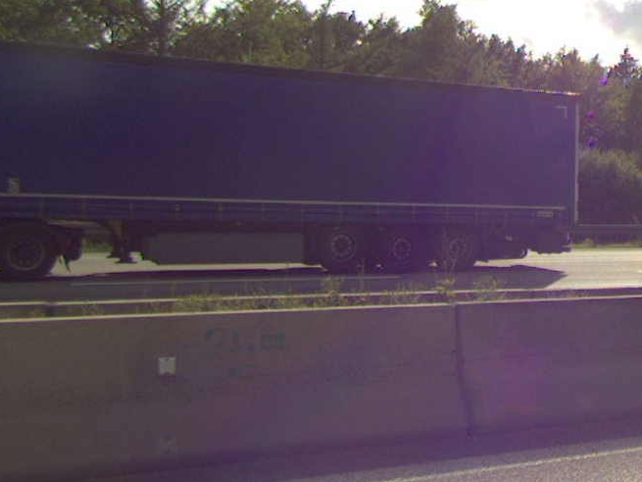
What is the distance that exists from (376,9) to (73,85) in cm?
5916

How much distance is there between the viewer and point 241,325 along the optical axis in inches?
239

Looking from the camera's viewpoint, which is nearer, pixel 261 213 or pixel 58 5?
pixel 261 213

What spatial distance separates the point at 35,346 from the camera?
5.77 metres

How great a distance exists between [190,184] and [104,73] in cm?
243

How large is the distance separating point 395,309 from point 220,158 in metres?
13.7

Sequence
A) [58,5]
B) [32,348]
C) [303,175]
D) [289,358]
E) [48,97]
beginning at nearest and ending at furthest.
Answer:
[32,348] < [289,358] < [48,97] < [303,175] < [58,5]

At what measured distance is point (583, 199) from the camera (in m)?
21.9

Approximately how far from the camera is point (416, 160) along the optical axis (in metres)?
20.8

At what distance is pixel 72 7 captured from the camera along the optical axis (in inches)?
1960

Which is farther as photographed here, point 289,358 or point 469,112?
point 469,112

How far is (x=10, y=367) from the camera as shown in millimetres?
5809

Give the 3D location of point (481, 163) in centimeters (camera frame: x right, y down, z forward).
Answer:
(351, -164, 2126)

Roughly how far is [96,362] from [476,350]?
230cm

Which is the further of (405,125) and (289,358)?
(405,125)

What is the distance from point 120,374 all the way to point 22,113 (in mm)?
13770

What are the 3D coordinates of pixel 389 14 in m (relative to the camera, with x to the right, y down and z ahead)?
(5.38, -17.14, 76.81)

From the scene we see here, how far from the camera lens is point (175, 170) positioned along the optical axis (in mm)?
19463

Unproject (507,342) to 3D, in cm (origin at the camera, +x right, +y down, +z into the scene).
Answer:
(125, 66, 649)

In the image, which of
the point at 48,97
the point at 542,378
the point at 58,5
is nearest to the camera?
the point at 542,378

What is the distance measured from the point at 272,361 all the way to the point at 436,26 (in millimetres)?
63654

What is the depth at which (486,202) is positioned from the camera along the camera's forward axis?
69.8 feet

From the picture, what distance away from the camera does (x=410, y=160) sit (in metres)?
20.7
